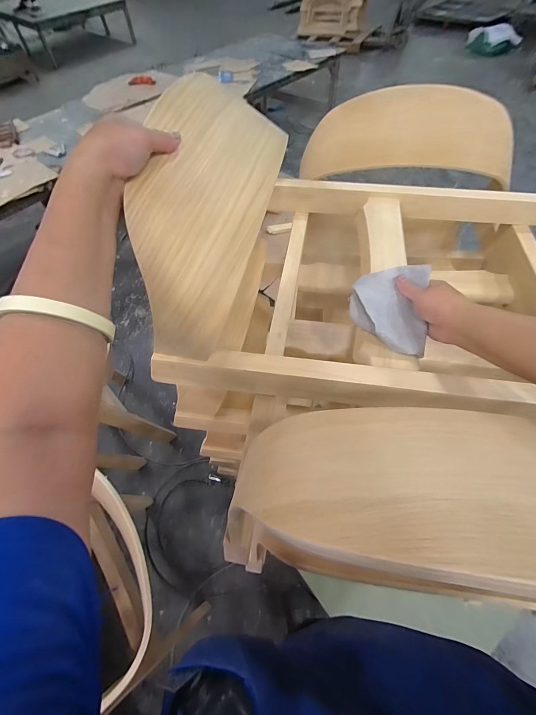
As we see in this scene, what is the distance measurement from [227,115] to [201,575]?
60.36 inches

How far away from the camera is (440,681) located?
0.693ft

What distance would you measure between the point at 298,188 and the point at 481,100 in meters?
0.403

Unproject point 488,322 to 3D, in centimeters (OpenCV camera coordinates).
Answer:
(24.0, -3.8, 33.2)

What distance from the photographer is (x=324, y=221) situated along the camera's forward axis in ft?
2.765

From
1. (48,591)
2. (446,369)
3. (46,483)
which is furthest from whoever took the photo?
(446,369)

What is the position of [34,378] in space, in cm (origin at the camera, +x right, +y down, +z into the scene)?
(-17.9, 1.6, 23.3)

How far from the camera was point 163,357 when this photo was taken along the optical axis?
41.7 centimetres

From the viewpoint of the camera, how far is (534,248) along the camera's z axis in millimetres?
595

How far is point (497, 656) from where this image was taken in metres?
1.142

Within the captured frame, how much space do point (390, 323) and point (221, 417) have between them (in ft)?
1.223

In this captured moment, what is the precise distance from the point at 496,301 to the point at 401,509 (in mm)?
628

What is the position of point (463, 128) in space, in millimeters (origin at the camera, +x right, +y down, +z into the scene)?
(404, -475, 632)

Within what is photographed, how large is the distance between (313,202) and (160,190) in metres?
0.458

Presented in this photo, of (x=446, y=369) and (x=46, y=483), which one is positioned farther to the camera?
(x=446, y=369)

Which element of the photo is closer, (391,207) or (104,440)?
(391,207)

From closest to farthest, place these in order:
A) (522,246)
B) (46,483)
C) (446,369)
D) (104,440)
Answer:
(46,483) → (446,369) → (522,246) → (104,440)

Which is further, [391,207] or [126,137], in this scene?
[391,207]

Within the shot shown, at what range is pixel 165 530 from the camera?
1363 millimetres

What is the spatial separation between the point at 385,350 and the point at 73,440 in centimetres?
38.1

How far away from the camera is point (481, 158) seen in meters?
0.668

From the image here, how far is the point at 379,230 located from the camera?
1.897ft

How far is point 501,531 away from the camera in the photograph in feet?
0.587
